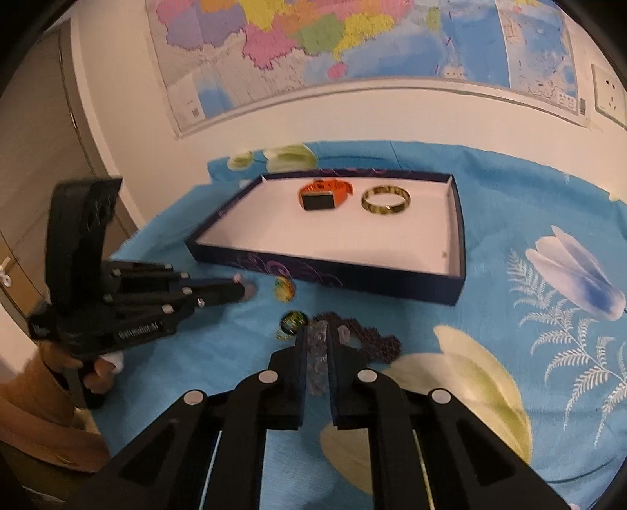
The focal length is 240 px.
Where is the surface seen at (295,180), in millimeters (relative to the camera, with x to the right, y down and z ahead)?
(-30, -143, 358)

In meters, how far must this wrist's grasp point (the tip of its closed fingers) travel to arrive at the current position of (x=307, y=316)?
0.061

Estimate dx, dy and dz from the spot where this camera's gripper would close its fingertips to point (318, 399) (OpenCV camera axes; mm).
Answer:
(1, 45, 10)

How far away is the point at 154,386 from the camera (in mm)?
162

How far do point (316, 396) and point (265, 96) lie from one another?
497 millimetres

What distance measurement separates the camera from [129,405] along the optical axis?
0.147 meters

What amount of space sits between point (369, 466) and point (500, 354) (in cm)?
11.4

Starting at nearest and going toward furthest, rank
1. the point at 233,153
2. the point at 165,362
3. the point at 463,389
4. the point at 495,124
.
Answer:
the point at 463,389
the point at 165,362
the point at 495,124
the point at 233,153

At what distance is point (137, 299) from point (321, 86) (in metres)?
0.411

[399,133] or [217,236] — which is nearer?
[217,236]

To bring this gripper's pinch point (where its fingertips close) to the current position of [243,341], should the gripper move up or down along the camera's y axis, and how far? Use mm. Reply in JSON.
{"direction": "down", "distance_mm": 21}

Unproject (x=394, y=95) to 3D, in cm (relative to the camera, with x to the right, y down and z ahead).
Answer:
(12.4, -27.6, 28.9)

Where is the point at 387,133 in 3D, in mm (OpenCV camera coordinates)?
(122, -231, 341)

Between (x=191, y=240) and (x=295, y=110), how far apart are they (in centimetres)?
30.8

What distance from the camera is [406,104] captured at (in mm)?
289

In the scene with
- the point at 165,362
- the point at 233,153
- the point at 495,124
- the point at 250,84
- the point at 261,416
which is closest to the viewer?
the point at 261,416

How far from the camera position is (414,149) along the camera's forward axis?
32.2cm

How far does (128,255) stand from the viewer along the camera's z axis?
14.02 inches

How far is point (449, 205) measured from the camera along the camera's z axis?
0.253 m

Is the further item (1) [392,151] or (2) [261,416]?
(1) [392,151]

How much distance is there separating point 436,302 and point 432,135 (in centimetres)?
29.4

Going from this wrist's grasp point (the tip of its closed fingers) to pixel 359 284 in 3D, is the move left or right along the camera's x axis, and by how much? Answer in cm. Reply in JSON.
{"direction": "right", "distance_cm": 3.5}

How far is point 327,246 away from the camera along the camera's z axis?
246 millimetres

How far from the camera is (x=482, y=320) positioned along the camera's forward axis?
14.6 centimetres

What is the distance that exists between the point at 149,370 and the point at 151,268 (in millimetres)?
97

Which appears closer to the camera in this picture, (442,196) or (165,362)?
(165,362)

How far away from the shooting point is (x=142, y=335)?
4.40 inches
